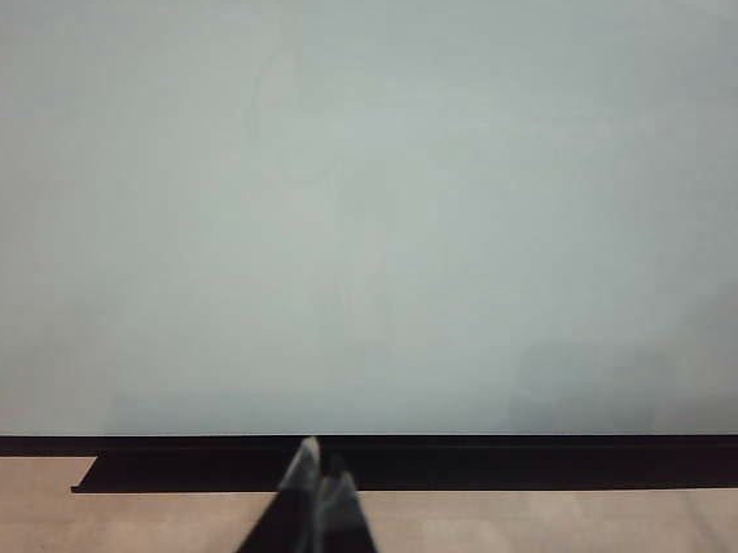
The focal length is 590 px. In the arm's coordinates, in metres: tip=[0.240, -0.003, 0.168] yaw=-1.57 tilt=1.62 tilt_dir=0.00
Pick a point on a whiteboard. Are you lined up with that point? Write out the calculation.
Whiteboard: at (365, 191)
Spot straight below the gripper: below the picture
Offset right in the picture: about -0.001 m
Offset up in the picture: about 0.314 m
Picture right, in the arm's axes = (cos(yaw), sin(yaw)) = (cos(-1.57), sin(-1.57)) = (0.001, -1.000)
Picture up, in the arm's axes = (-sin(yaw), cos(yaw)) = (1.000, 0.001)
Move = offset right * picture right + offset up * picture up = -0.001 * (0.001, -1.000) + 0.314 * (1.000, 0.001) = (0.314, 0.001) m
Target = tip + move = (0.240, -0.003) + (0.314, 0.001) = (0.554, -0.002) m
Length of the move = sqrt(0.314^2 + 0.001^2) = 0.314 m
Lined up (within 0.02 m)? 0.314 >= 0.02, so no
